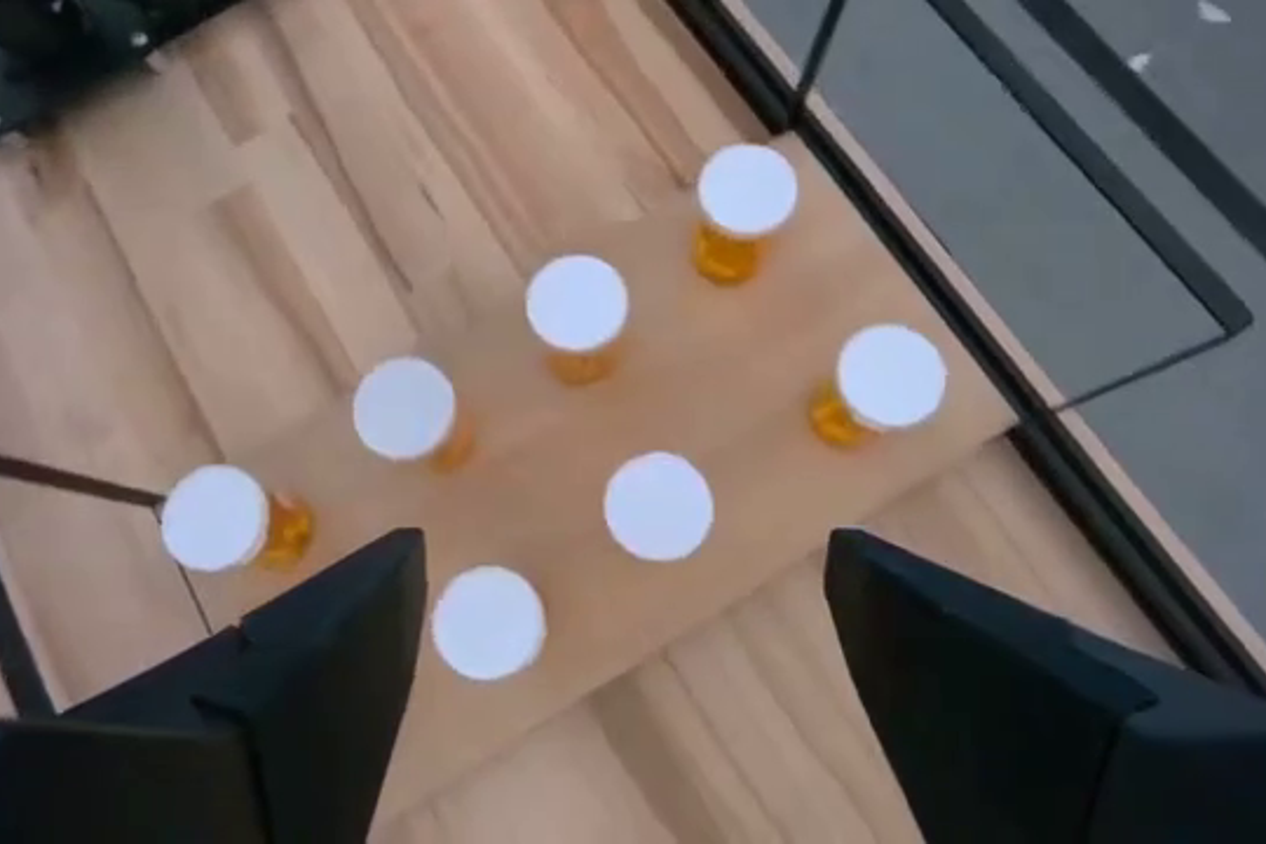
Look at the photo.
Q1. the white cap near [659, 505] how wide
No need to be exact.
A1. 4 centimeters

